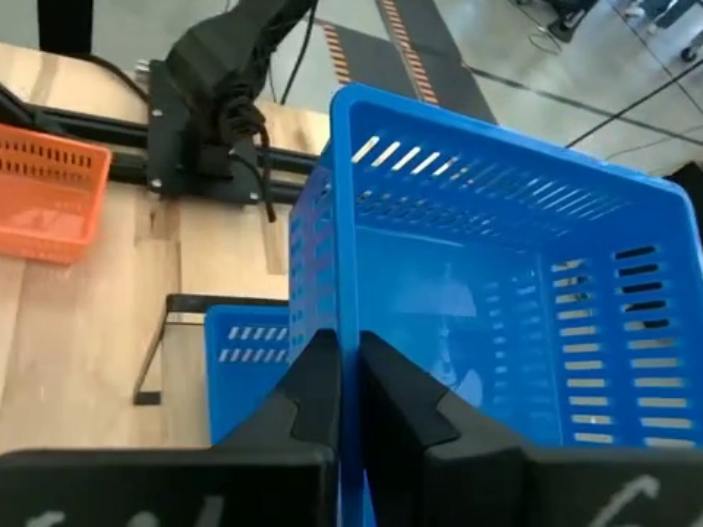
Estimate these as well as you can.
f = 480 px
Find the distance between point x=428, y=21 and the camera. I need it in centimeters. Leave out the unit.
334.7
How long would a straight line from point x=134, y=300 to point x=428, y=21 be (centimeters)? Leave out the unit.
346.2
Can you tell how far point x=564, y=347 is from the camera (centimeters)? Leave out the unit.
22.0
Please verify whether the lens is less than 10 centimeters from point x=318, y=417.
Yes.
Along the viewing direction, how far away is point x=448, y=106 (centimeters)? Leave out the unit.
278.8
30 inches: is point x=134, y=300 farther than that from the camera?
No.
